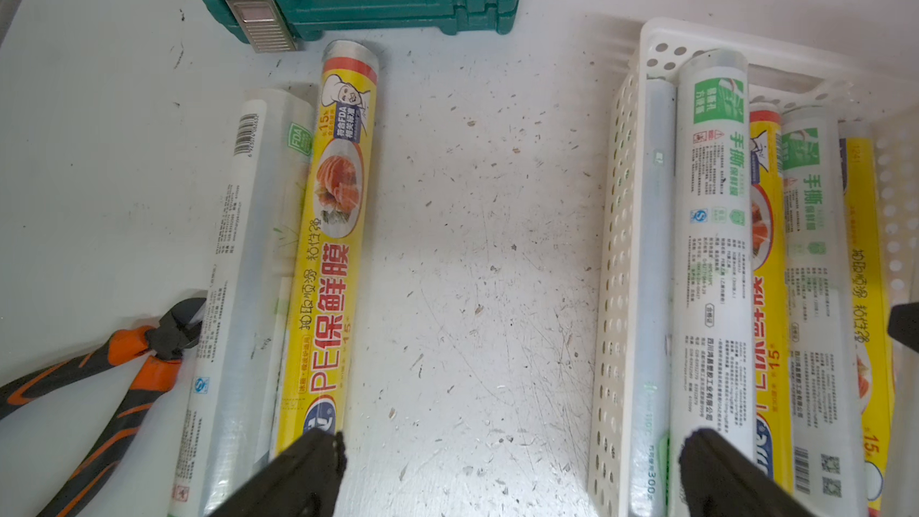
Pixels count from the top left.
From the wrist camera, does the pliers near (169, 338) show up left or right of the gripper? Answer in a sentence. For alignment with the pliers near (169, 338), the direction of travel is left.
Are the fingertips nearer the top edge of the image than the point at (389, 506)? Yes.
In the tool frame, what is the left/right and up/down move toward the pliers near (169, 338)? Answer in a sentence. Move the gripper 234 millimetres to the left and 78 millimetres down.
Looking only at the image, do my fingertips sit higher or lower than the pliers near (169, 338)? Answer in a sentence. In the image, the fingertips appear lower than the pliers near (169, 338).
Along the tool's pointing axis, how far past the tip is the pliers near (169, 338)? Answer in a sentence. The approach-axis offset between the TCP and the pliers near (169, 338) is 130 millimetres.
